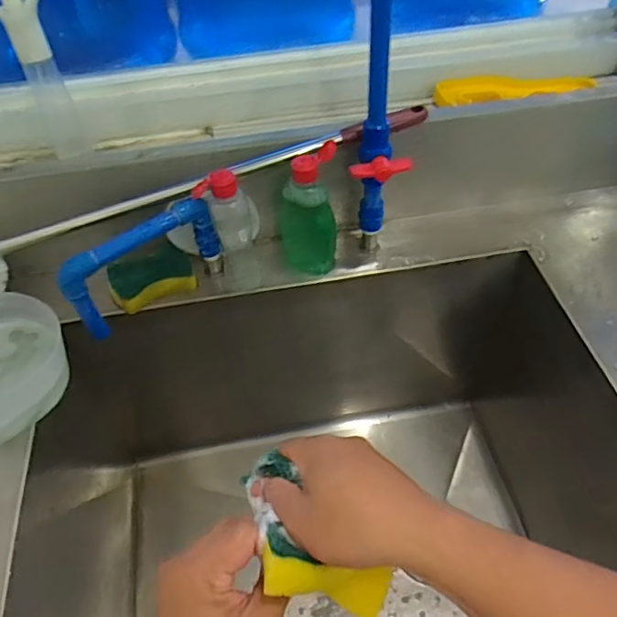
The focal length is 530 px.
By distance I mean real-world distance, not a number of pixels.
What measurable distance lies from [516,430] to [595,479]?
0.538 feet

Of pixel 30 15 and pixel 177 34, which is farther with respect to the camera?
pixel 177 34

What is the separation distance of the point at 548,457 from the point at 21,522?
2.107 feet

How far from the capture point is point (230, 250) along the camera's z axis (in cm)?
61.1

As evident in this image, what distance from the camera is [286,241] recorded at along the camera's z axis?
0.668 m

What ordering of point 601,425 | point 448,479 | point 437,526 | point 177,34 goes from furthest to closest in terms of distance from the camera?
point 448,479 → point 177,34 → point 601,425 → point 437,526

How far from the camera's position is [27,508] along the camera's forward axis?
20.32 inches

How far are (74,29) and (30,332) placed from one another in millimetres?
450

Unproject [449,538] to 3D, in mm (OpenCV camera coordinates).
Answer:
(73, 120, 279)

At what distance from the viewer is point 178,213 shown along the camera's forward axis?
1.895 feet

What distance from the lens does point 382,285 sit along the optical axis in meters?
1.025

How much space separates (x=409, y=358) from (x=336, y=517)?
0.793 meters

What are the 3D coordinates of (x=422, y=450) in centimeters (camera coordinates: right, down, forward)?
(19.5, 24.4, 91.5)

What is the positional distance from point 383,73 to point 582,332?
0.359 m

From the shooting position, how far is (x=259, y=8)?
756 millimetres

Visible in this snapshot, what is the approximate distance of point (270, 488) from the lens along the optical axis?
0.349 m

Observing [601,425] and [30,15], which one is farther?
[601,425]

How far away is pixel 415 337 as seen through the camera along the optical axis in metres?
1.040

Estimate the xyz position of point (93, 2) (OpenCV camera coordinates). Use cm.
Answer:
(-30.3, -43.2, 75.4)

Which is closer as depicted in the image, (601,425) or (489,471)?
(601,425)

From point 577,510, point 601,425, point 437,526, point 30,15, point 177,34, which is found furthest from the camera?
point 177,34

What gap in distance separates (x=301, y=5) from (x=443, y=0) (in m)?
0.202

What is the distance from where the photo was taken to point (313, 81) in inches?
27.09
